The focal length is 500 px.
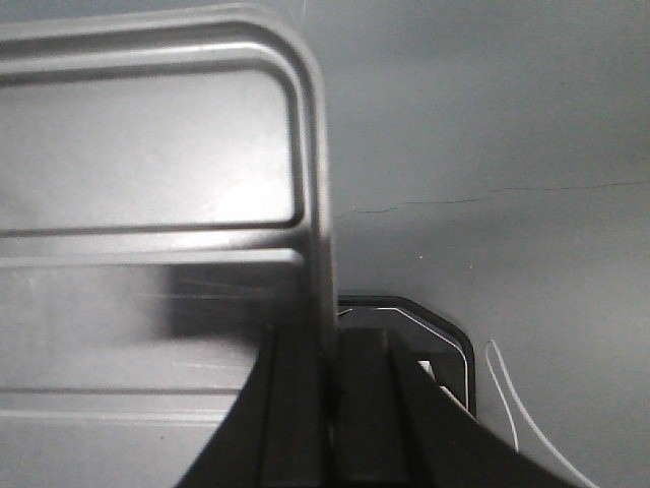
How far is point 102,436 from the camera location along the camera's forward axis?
15.5 cm

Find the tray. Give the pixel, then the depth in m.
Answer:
(142, 153), 0.137 m

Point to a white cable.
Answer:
(516, 400)

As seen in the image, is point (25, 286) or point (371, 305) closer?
point (25, 286)

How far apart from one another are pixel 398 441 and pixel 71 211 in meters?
0.11

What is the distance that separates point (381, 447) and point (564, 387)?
1075 millimetres

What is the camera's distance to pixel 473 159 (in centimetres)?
97.3

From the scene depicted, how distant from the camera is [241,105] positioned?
13.3 centimetres

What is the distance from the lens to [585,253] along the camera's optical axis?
979mm

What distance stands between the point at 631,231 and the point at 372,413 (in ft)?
3.44

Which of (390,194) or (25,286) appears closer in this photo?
(25,286)

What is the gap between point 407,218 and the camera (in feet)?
3.30

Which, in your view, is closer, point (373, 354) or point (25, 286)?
point (373, 354)

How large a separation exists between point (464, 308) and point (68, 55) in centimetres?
96.7

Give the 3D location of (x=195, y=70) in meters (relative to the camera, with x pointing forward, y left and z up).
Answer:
(0.133, 0.034, 0.041)

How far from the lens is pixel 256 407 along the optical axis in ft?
0.29

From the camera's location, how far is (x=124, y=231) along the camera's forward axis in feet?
0.46

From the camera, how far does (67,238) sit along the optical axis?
0.473ft

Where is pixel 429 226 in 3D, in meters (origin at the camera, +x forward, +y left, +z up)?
(1.004, -0.209, 0.004)
